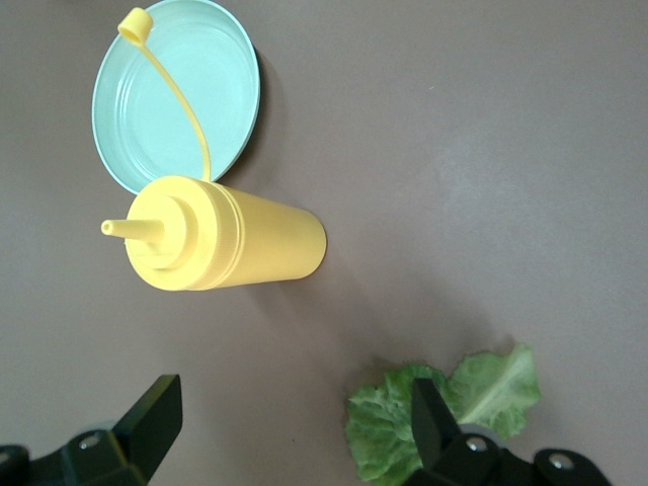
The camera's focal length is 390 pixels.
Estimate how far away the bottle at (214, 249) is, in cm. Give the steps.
Physical size: about 5.7 cm
Edges: (214, 183), (214, 288)
Size in pixels = 288 - 183 = 105 px
Depth = focal length * physical size / size in pixels = 390 * 5.7 / 105 = 21.2 cm
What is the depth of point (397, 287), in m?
0.33
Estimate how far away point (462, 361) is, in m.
0.31
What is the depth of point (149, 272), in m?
0.21
